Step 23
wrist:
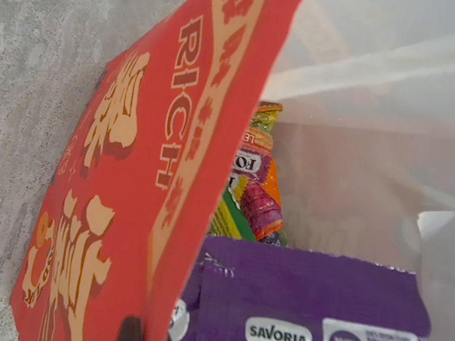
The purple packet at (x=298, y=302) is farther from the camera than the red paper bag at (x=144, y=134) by 0.034 m.
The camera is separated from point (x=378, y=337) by 0.144 m.
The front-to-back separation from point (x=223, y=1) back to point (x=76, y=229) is 0.046 m.
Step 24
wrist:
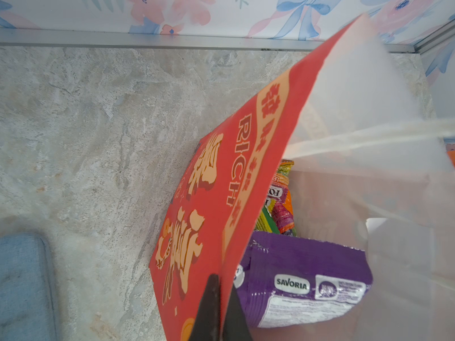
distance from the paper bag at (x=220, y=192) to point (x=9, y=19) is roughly 0.415 m
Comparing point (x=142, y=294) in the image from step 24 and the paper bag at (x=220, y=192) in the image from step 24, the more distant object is point (x=142, y=294) in the image from step 24.
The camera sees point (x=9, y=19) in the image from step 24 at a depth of 0.273 m.
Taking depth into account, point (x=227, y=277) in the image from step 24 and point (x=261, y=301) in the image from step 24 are 0.074 m apart.
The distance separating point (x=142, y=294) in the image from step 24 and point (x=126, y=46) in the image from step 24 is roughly 0.377 m.
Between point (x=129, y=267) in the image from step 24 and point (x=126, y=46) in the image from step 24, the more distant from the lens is point (x=126, y=46) in the image from step 24.
